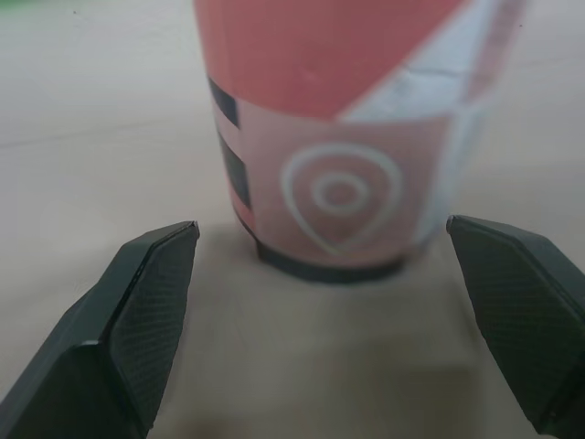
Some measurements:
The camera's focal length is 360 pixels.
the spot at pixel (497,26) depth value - 6.4 cm
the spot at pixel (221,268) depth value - 10.4 cm
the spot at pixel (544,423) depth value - 6.5 cm
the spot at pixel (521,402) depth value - 7.0 cm
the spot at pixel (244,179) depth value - 8.4 cm
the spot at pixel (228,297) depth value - 9.7 cm
